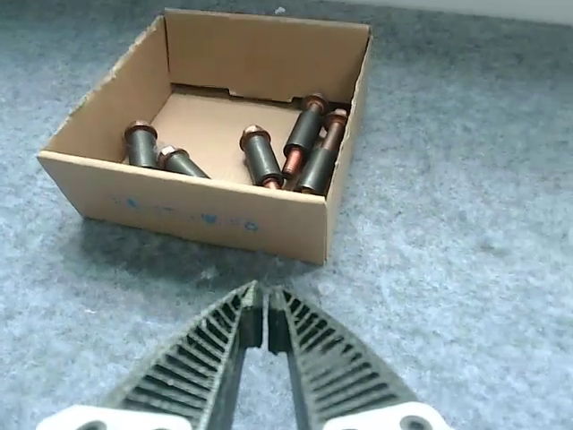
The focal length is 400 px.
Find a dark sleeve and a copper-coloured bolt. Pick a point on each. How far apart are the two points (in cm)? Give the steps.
Dark sleeve: at (264, 165), depth ≈ 24.1 cm
Copper-coloured bolt: at (252, 136), depth ≈ 25.6 cm
Gap in the image plane ≈ 2.2 cm
Depth gap = 25.6 - 24.1 = 1.5 cm
Straight-line distance = √(gap in the image plane² + depth gap²) = √(2.2² + 1.5²) = 2.7 cm
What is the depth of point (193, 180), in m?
0.19
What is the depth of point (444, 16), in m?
0.37
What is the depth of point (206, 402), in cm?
8.1
